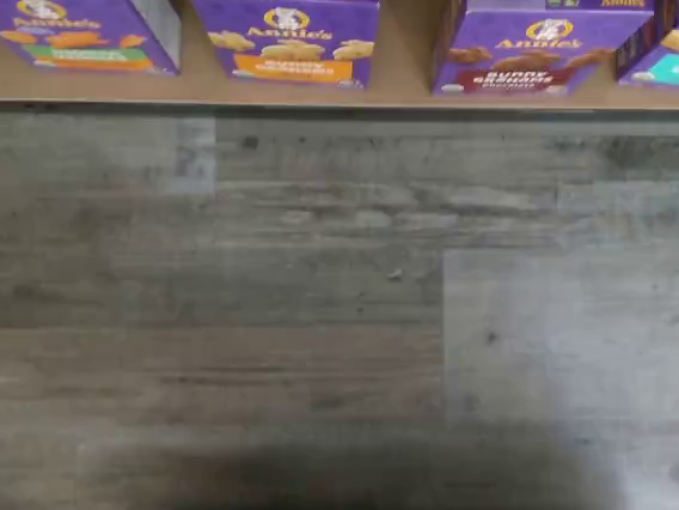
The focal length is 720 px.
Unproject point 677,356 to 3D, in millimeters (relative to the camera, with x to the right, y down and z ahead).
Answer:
(362, 108, 768)

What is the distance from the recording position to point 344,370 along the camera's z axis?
0.763 m

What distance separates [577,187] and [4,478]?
677mm

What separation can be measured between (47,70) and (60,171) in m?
0.116

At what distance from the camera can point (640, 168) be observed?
782 millimetres

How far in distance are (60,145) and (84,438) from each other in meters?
0.309

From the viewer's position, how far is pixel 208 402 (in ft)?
2.493

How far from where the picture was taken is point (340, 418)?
0.760 metres

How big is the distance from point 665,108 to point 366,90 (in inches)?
11.82

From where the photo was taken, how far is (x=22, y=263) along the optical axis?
0.770 metres

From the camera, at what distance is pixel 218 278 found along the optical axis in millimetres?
770

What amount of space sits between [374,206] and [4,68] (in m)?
0.389

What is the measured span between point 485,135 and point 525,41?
0.714ft

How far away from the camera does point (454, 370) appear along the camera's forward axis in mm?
764

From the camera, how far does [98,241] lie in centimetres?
77.2

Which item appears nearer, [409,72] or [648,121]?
[409,72]

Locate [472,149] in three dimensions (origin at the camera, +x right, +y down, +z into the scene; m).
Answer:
(0.145, -0.115, 0.783)

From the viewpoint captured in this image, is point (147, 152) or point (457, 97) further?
point (147, 152)

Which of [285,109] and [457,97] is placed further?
[285,109]

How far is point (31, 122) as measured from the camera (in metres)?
0.782

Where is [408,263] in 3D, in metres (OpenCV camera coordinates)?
(0.074, 0.010, 0.772)
